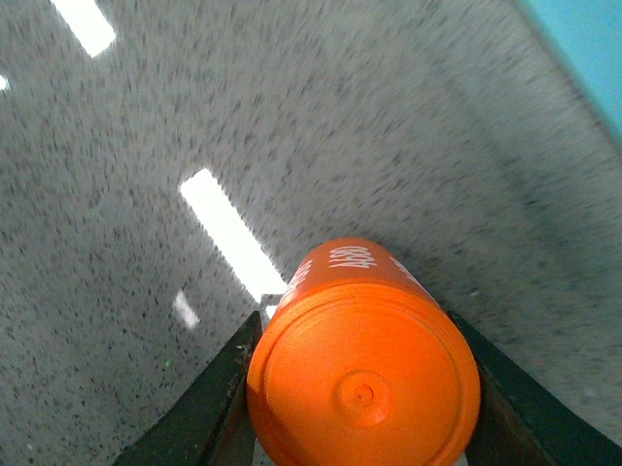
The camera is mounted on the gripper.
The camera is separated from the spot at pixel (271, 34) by 7.0 inches.
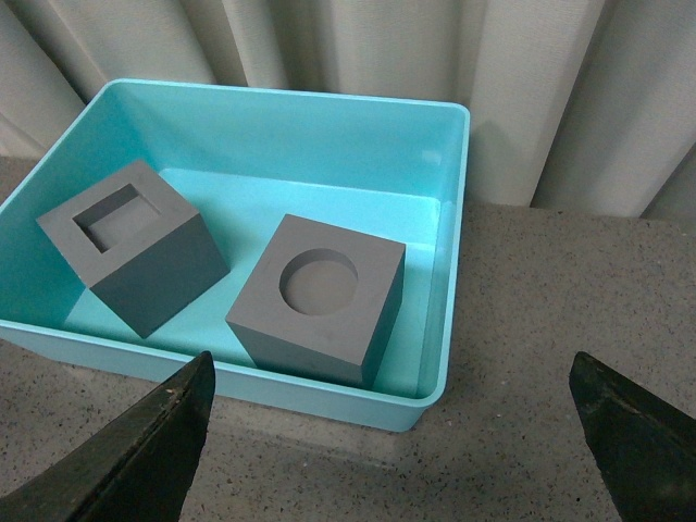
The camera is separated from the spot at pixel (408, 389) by 12.4 inches.
